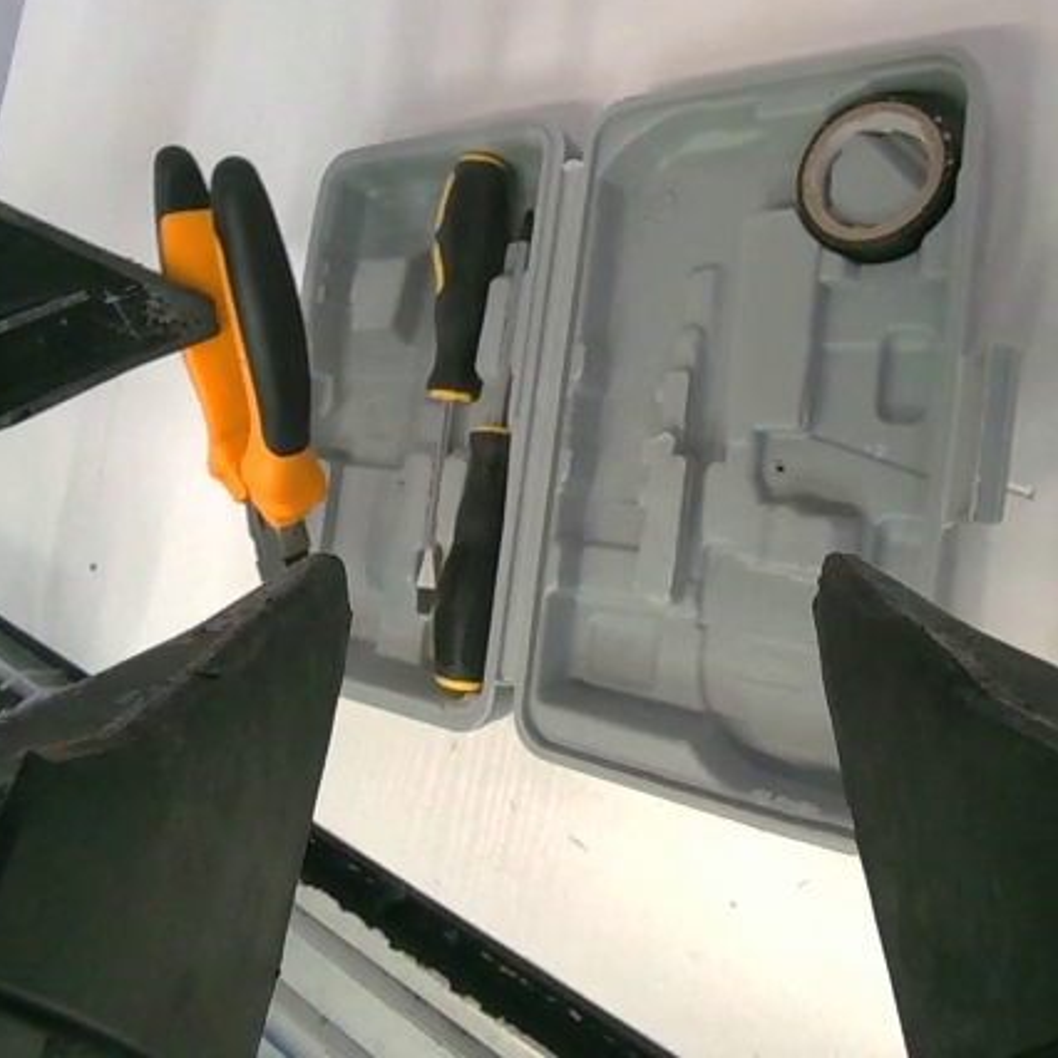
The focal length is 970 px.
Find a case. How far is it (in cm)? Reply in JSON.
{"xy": [746, 406], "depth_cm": 26.8}
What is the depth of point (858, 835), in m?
0.13
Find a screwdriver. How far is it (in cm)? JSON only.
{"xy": [475, 199], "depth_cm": 32.8}
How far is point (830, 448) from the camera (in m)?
0.26
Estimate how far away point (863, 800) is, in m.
0.12
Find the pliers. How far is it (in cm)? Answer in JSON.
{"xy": [222, 249], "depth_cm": 26.0}
